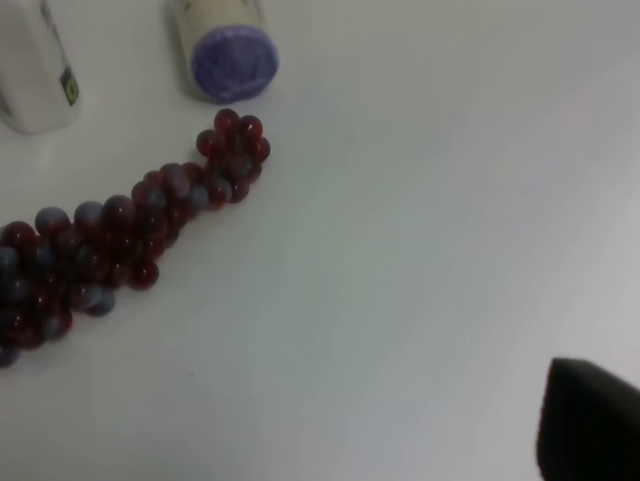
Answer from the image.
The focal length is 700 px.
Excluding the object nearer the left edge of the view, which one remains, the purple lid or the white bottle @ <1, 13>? the purple lid
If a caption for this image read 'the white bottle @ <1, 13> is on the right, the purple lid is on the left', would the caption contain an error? yes
